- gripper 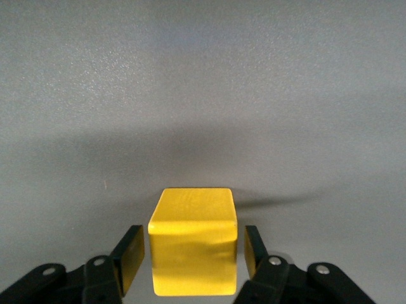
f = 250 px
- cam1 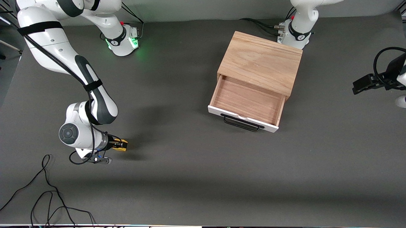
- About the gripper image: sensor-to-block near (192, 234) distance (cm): 13.1
